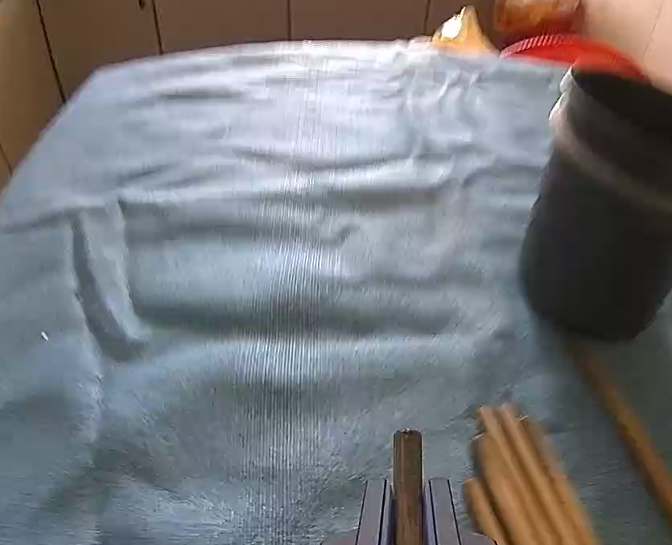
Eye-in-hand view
**Question:** I want to know how far the spot at (344,483) is from the camera.
[A] 11cm
[B] 16cm
**Answer:** B

**Question:** I want to know how far the spot at (459,368) is from the camera.
[A] 11cm
[B] 19cm
[C] 6cm
**Answer:** B

**Question:** I want to know how far the spot at (570,501) is from the camera.
[A] 15cm
[B] 28cm
[C] 53cm
[D] 8cm
**Answer:** A

